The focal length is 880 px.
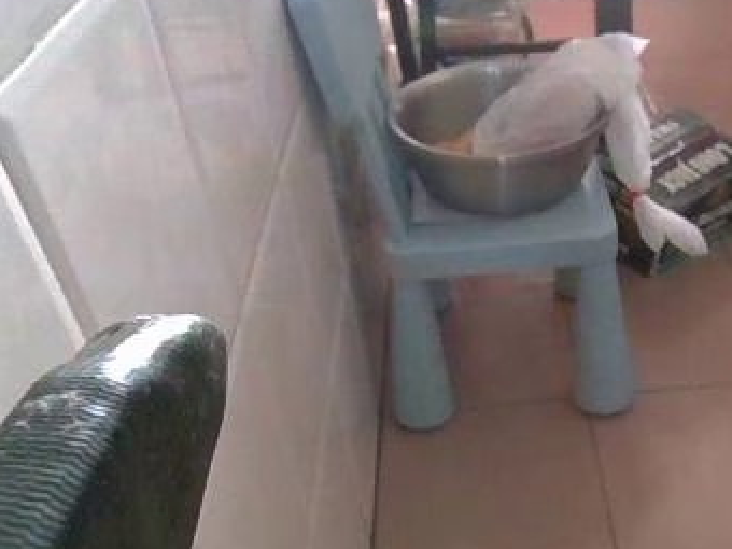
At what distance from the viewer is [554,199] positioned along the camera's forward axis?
38.48 inches

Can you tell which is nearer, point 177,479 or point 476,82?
point 177,479

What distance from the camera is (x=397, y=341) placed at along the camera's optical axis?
1.04 m

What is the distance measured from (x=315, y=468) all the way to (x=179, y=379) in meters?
0.66

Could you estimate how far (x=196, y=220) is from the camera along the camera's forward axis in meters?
0.50

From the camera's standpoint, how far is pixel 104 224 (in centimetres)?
38.9

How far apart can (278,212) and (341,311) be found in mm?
229

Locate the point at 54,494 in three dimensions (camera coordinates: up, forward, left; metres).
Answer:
(-0.016, 0.065, 0.022)

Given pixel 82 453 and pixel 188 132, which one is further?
pixel 188 132

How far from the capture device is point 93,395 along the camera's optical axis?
7.7cm

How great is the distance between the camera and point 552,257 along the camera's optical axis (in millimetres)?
953

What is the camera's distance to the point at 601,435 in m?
1.03

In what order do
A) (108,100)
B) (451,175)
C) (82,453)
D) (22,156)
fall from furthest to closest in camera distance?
1. (451,175)
2. (108,100)
3. (22,156)
4. (82,453)

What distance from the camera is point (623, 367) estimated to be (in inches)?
40.45

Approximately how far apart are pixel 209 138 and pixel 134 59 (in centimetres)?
10.3

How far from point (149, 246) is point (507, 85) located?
0.72 m

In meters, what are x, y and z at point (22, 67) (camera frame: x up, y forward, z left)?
(0.075, 0.336, 0.124)

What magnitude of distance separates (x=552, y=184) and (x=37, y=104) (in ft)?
2.29

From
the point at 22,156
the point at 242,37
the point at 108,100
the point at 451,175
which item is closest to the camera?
the point at 22,156

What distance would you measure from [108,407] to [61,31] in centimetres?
33.0

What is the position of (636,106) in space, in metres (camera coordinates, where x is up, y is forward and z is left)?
(0.191, 0.983, -0.308)

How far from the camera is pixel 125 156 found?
16.44 inches

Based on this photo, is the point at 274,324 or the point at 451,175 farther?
the point at 451,175
